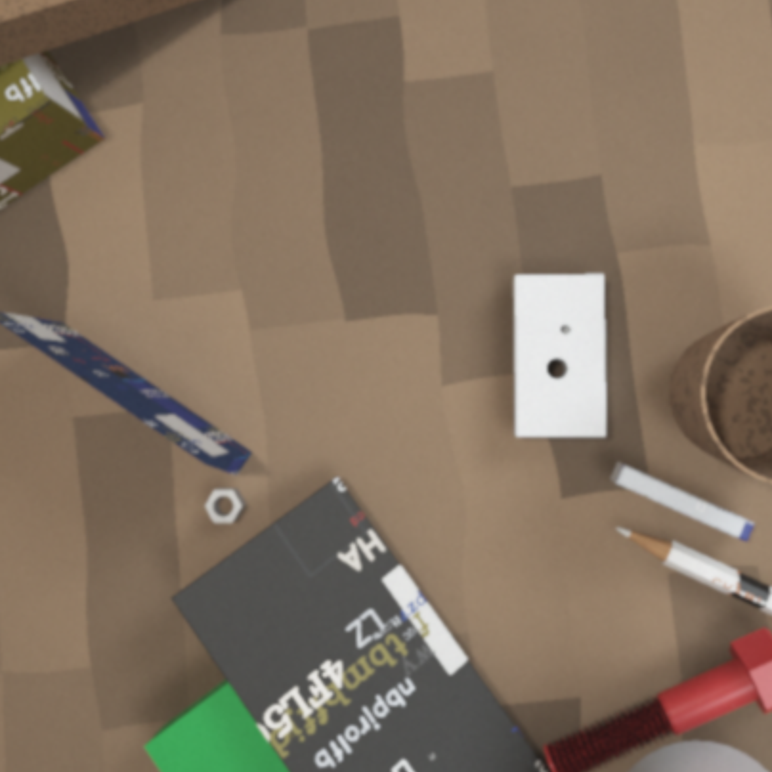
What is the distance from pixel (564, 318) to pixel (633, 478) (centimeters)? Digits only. 7
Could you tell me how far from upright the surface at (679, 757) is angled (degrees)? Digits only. 0
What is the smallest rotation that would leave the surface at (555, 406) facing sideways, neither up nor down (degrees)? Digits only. 90
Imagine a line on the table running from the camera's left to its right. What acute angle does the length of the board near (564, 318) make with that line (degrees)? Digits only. 90
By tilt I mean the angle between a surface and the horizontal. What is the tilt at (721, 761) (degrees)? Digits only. 90
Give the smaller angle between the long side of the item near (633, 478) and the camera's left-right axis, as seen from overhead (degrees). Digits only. 24
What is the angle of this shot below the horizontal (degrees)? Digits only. 83
